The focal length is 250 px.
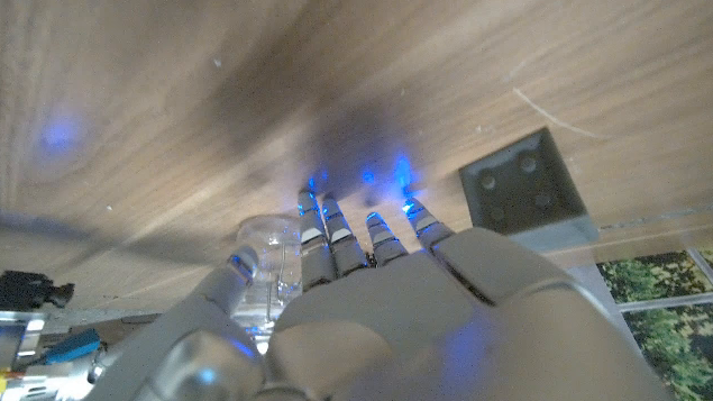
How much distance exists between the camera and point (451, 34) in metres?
0.100

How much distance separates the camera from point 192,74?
10.6 centimetres

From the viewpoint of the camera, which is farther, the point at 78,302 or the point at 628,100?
the point at 78,302

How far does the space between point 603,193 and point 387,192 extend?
0.198 m

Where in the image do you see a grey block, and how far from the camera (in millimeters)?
[524,194], 147 millimeters

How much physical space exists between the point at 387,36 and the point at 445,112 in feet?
0.171

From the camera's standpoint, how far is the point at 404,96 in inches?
4.84

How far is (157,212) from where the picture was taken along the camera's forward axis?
0.209 meters

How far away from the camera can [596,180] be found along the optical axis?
8.24 inches

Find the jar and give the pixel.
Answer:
(268, 256)

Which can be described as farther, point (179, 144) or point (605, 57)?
point (179, 144)

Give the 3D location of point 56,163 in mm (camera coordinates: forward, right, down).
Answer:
(147, -180, -20)

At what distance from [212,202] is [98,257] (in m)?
0.230

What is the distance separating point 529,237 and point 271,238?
0.180 m

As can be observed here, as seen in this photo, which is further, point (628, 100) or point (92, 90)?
point (628, 100)

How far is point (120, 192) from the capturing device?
0.178 metres

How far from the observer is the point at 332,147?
15.2cm

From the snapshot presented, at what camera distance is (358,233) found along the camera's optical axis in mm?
278

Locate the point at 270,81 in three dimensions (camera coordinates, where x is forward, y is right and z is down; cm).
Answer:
(11.1, -3.8, -4.8)
